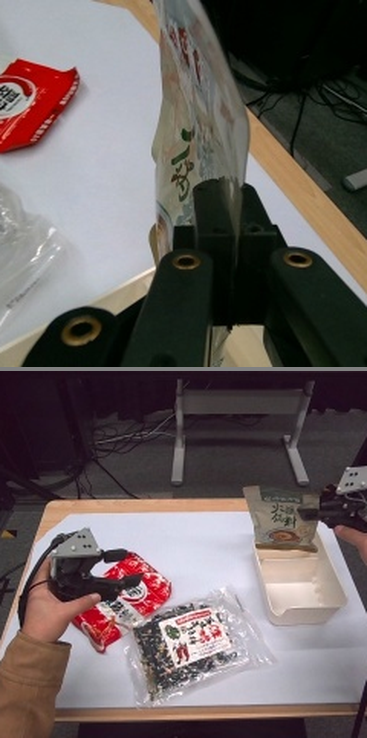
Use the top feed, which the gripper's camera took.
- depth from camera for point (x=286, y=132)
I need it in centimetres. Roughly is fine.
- 158cm
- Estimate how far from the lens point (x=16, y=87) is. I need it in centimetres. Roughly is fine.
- 42cm
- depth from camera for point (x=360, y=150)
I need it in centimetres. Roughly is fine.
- 160cm
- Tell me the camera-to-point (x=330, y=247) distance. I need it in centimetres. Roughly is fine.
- 39cm
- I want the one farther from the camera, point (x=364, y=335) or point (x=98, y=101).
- point (x=98, y=101)
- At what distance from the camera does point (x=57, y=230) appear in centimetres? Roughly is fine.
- 32cm
